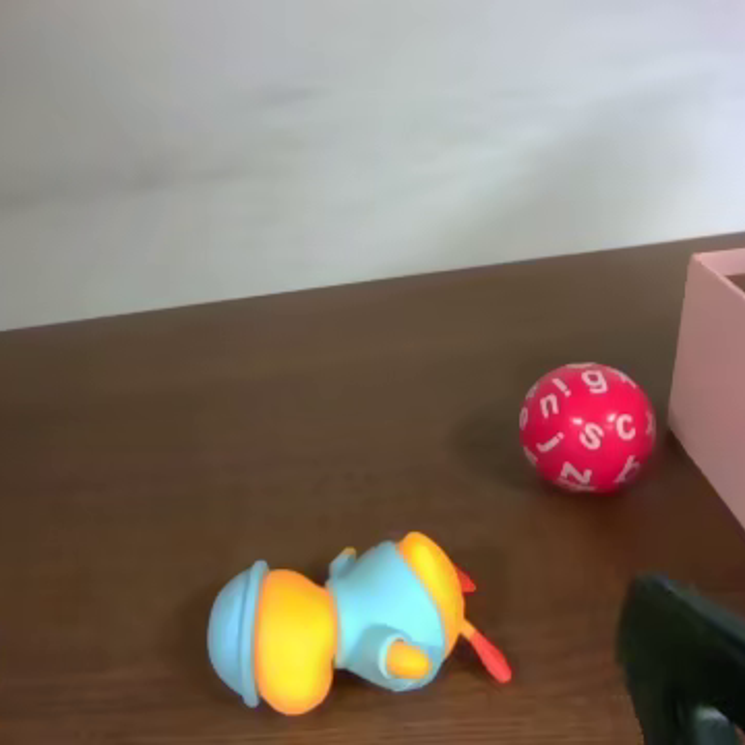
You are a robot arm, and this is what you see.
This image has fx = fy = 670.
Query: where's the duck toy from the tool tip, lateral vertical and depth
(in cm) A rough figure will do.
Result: Right: 3 centimeters / down: 12 centimeters / forward: 11 centimeters.
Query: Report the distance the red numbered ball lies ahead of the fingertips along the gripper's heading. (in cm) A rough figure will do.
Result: About 21 centimeters.
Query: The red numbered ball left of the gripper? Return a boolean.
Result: False
